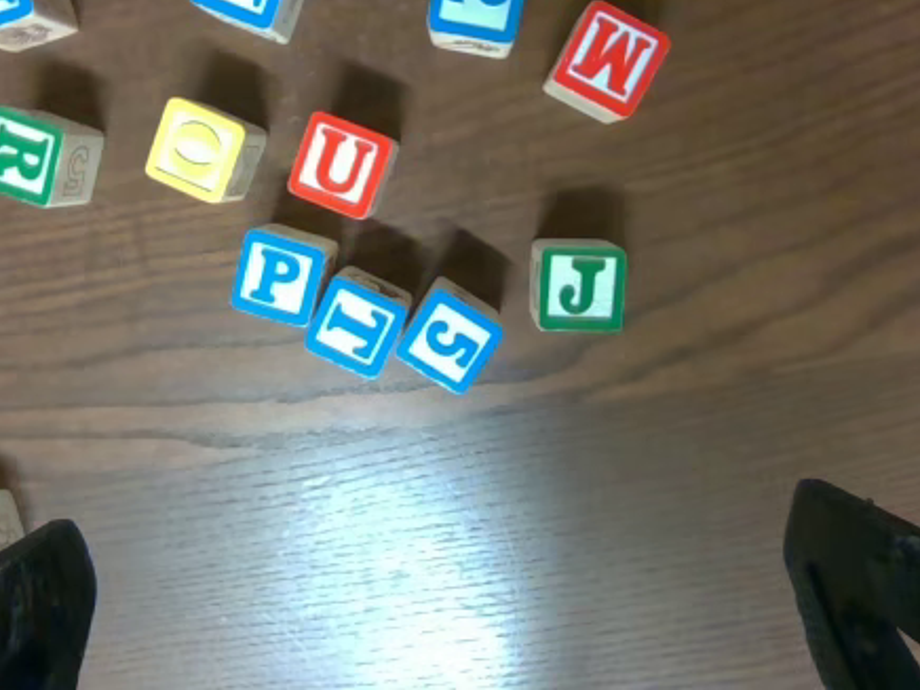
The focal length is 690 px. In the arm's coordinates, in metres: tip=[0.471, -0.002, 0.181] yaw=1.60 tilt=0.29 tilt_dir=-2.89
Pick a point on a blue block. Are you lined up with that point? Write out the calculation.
Blue block: pixel (452, 338)
Spot straight below the gripper: (444, 340)
Error right in the image ~ 0.003 m
Error up in the image ~ 0.000 m
Image right, in the arm's axes = (cos(yaw), sin(yaw)) = (cos(1.60), sin(1.60)) = (-0.029, 1.000)
Image up, in the arm's axes = (-sin(yaw), cos(yaw)) = (-1.000, -0.029)
Move = error right * image right + error up * image up = 0.003 * (-0.029, 1.000) + 0.000 * (-1.000, -0.029) = (0.000, 0.003) m
New position = tip + move = (0.471, -0.002) + (0.000, 0.003) = (0.471, 0.001) m
Length of the move = sqrt(0.000**2 + 0.003**2) = 0.003 m
Lined up (within 0.02 m)? 0.003 < 0.02, so yes
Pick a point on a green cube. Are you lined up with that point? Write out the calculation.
Green cube: pixel (579, 266)
Spot straight below the gripper: (444, 340)
Error right in the image ~ 0.048 m
Error up in the image ~ 0.028 m
Image right, in the arm's axes = (cos(yaw), sin(yaw)) = (cos(1.60), sin(1.60)) = (-0.029, 1.000)
Image up, in the arm's axes = (-sin(yaw), cos(yaw)) = (-1.000, -0.029)
Move = error right * image right + error up * image up = 0.048 * (-0.029, 1.000) + 0.028 * (-1.000, -0.029) = (-0.029, 0.047) m
New position = tip + move = (0.471, -0.002) + (-0.029, 0.047) = (0.442, 0.045) m
Length of the move = sqrt((-0.029)**2 + 0.047**2) = 0.055 m
Lined up (within 0.02 m)? 0.055 >= 0.02, so no
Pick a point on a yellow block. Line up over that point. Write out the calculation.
Yellow block: pixel (199, 140)
Spot straight below the gripper: (444, 340)
Error right in the image ~ -0.087 m
Error up in the image ~ 0.071 m
Image right, in the arm's axes = (cos(yaw), sin(yaw)) = (cos(1.60), sin(1.60)) = (-0.029, 1.000)
Image up, in the arm's axes = (-sin(yaw), cos(yaw)) = (-1.000, -0.029)
Move = error right * image right + error up * image up = -0.087 * (-0.029, 1.000) + 0.071 * (-1.000, -0.029) = (-0.068, -0.089) m
New position = tip + move = (0.471, -0.002) + (-0.068, -0.089) = (0.403, -0.091) m
Length of the move = sqrt((-0.068)**2 + (-0.089)**2) = 0.112 m
Lined up before the move (within 0.02 m)? 0.112 >= 0.02, so no
